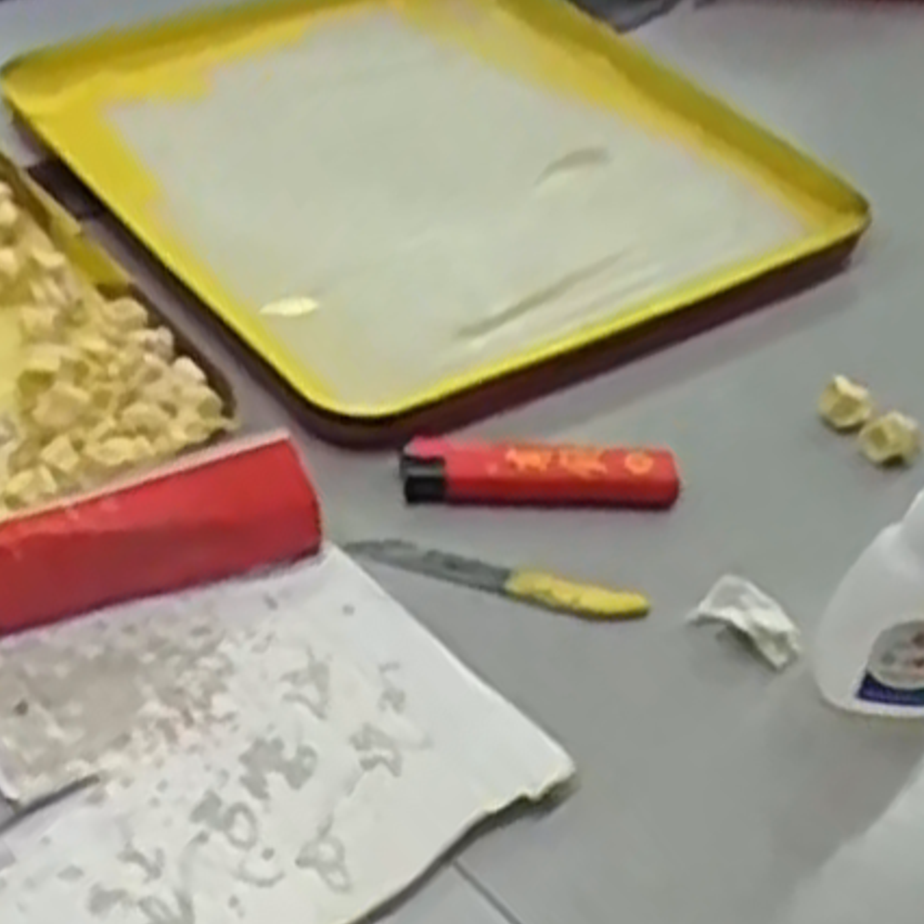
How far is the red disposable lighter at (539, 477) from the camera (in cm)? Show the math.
Endpoints: (399, 469), (680, 479)
Real span ≈ 8.1 cm
Span in the image = √((680 − 399)² + (479 − 469)²) = 281 px
Focal length ≈ 1650 px
Distance from the camera = focal length × real span ÷ span in the image = 1650 × 8.1 ÷ 281 = 47.6 cm
